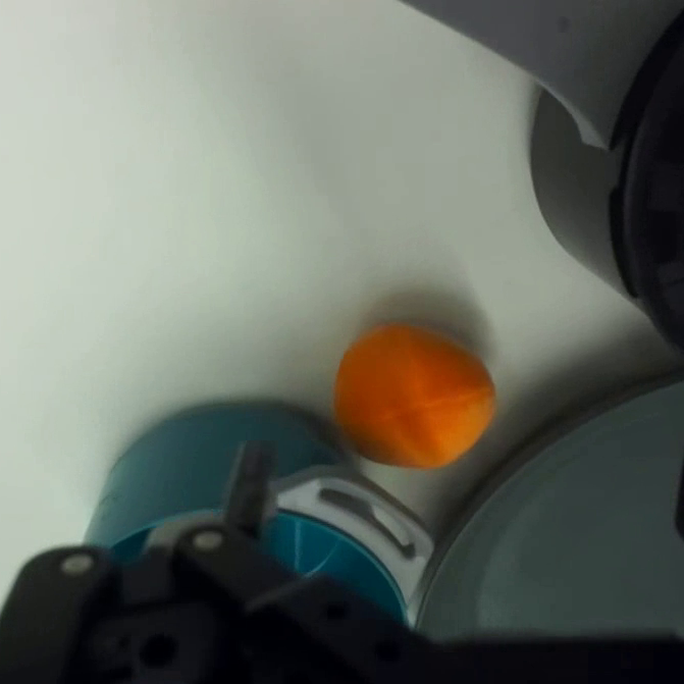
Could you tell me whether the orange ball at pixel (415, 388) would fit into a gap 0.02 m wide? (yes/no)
no
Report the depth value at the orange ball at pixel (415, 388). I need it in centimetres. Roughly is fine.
26 cm
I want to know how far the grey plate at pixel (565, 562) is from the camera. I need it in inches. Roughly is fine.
13 in
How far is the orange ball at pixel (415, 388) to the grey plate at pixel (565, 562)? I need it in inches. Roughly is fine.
5 in
